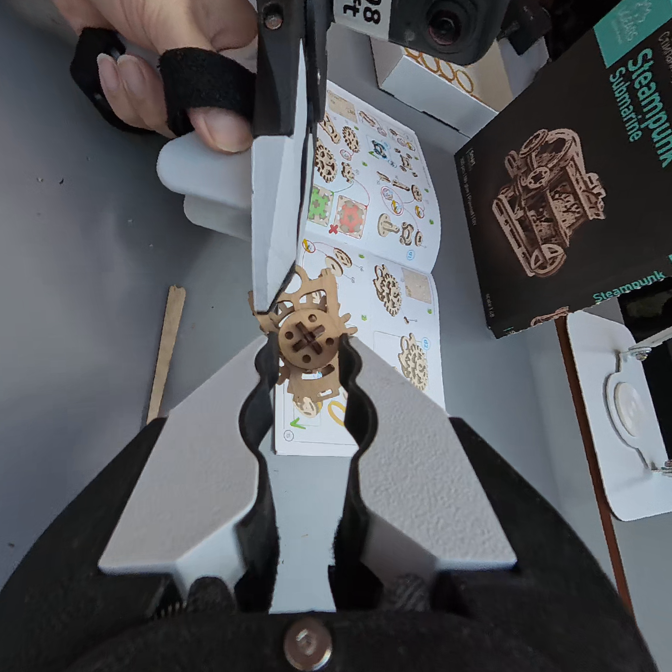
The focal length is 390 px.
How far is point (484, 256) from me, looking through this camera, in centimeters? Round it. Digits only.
38
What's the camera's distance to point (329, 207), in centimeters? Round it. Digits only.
28
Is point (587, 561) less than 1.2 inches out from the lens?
No.
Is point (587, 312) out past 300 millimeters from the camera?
Yes.
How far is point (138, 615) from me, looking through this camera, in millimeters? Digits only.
51
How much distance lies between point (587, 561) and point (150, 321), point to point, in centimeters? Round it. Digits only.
20
